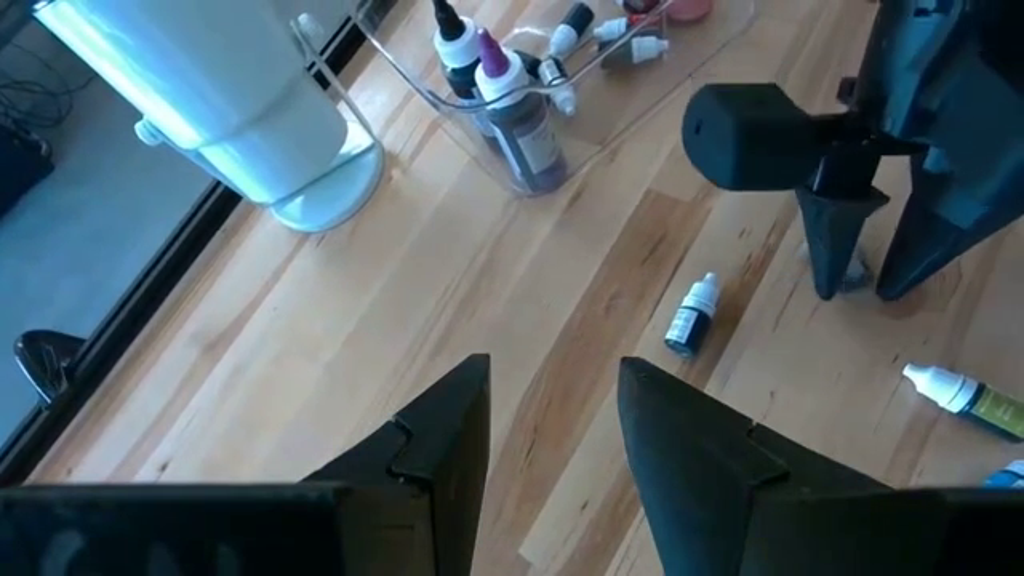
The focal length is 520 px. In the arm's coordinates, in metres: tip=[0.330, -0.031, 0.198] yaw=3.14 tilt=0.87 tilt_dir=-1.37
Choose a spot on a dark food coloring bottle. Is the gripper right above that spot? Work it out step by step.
Dark food coloring bottle: pixel (692, 322)
Going straight down, the gripper lands at: (621, 494)
Offset right in the picture ≈ 0.048 m
Offset up in the picture ≈ 0.083 m
Picture right, in the arm's axes = (cos(yaw), sin(yaw)) = (cos(3.14), sin(3.14)) = (-1.000, 0.002)
Picture up, in the arm's axes = (-sin(yaw), cos(yaw)) = (-0.002, -1.000)
Move = offset right × picture right + offset up × picture up = 0.048 × (-1.000, 0.002) + 0.083 × (-0.002, -1.000) = (-0.048, -0.083) m
Goal = tip + move = (0.330, -0.031) + (-0.048, -0.083) = (0.282, -0.114) m
Distance to move = √((-0.048)² + (-0.083)²) = 0.096 m
Lined up (within 0.02 m)? 0.096 ≥ 0.02, so no
